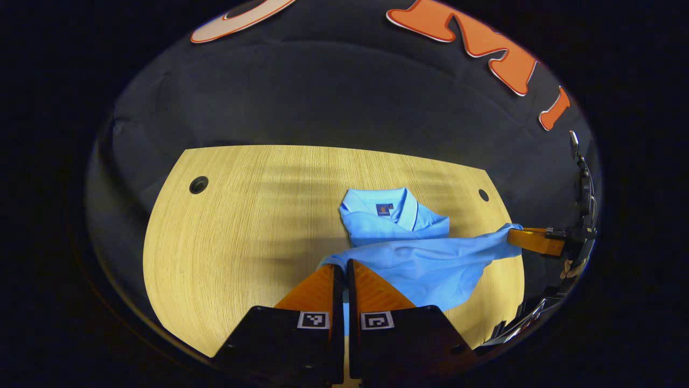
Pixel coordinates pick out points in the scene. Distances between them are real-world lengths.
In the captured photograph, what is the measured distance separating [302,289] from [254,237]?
0.230 meters

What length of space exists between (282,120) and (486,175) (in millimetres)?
820

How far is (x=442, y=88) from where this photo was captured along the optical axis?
253 millimetres

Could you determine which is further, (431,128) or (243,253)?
(431,128)

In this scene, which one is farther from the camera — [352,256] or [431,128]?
[431,128]

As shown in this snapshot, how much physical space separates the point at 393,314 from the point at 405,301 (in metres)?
0.022

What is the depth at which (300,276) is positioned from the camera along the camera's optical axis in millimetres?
259

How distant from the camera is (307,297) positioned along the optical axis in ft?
0.299

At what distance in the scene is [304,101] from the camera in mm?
294

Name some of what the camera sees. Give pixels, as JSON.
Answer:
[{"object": "light blue shirt", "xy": [425, 258]}]

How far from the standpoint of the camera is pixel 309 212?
337 millimetres

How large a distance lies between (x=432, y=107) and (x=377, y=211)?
12.21 inches

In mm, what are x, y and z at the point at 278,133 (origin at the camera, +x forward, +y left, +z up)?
(376, 164, 182)

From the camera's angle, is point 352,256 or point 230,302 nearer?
point 352,256

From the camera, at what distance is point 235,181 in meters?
0.342

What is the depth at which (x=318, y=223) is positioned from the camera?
12.80 inches

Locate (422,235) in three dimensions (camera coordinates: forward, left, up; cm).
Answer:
(34.3, -17.1, -9.1)

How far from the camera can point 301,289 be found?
10.0cm
